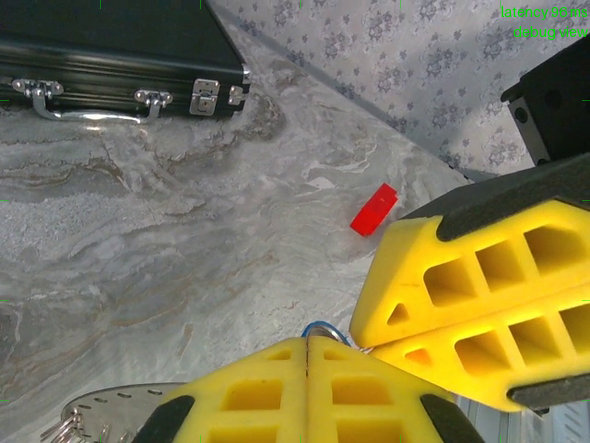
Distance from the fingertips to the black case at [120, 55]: 34 centimetres.
